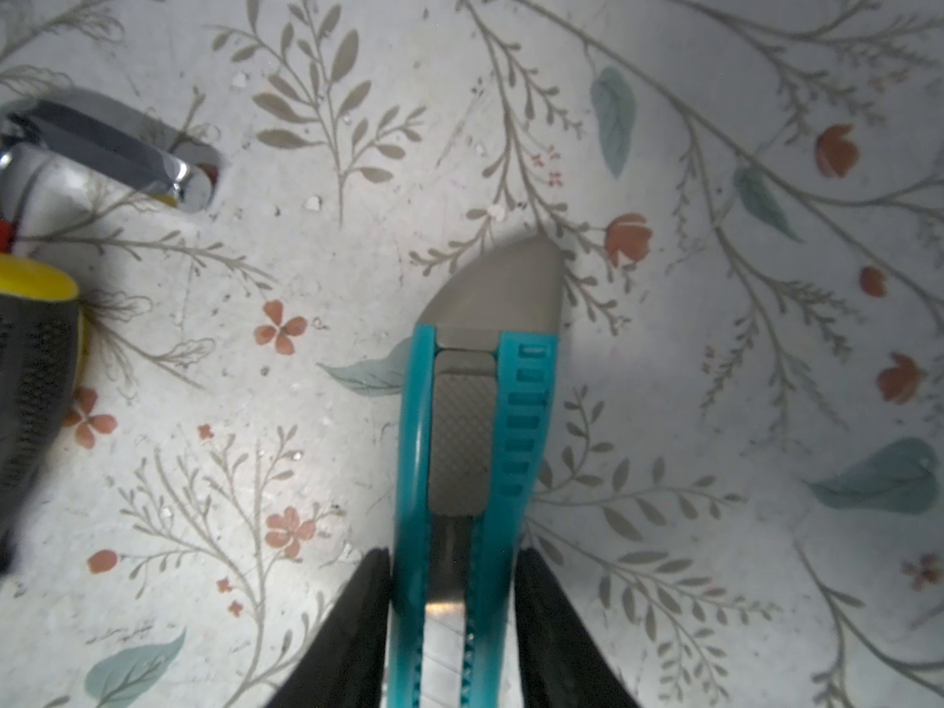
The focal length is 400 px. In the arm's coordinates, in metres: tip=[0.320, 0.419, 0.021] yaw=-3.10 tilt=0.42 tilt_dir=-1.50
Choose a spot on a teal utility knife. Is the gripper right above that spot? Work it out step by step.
Teal utility knife: at (478, 429)
Spot straight below the gripper: (450, 571)
Error right in the image: about 0.006 m
Error up in the image: about 0.034 m
Image right, in the arm's axes = (cos(yaw), sin(yaw)) = (cos(-3.10), sin(-3.10)) = (-0.999, -0.042)
Image up, in the arm's axes = (-sin(yaw), cos(yaw)) = (0.042, -0.999)
Move = error right * image right + error up * image up = 0.006 * (-0.999, -0.042) + 0.034 * (0.042, -0.999) = (-0.005, -0.034) m
Goal = tip + move = (0.320, 0.419) + (-0.005, -0.034) = (0.315, 0.385) m
Length of the move = sqrt((-0.005)^2 + (-0.034)^2) = 0.034 m
Lined up (within 0.02 m)? 0.034 >= 0.02, so no
